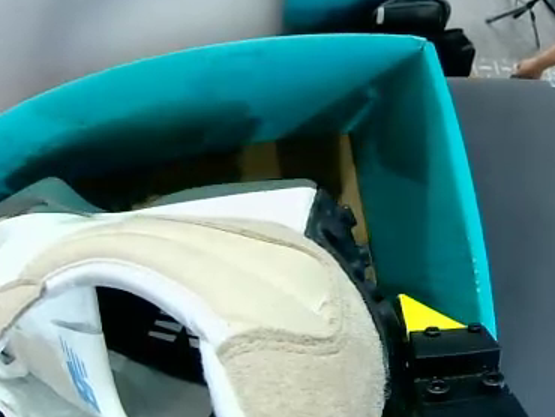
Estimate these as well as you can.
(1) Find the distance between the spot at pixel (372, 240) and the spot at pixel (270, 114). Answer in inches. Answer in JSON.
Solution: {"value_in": 4.8}
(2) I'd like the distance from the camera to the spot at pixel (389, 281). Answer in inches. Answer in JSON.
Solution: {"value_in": 8.5}
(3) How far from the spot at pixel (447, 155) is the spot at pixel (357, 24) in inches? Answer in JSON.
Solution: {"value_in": 34.4}
